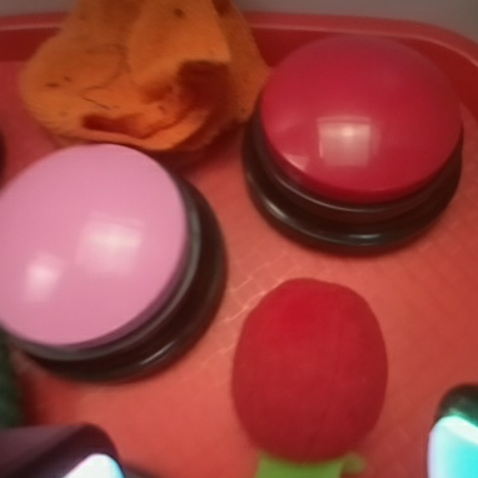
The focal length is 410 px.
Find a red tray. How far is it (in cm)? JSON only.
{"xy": [466, 304], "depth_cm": 15.8}
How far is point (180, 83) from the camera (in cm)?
14.9
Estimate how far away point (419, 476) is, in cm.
14.0
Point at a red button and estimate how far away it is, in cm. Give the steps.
Location: (362, 114)
Endpoints: (262, 120), (461, 120)
Span in the image = 461 − 262 = 199 px
Real span ≈ 6.9 cm
Depth = focal length × real span ÷ span in the image = 410 × 6.9 ÷ 199 = 14.2 cm
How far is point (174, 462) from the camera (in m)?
0.142
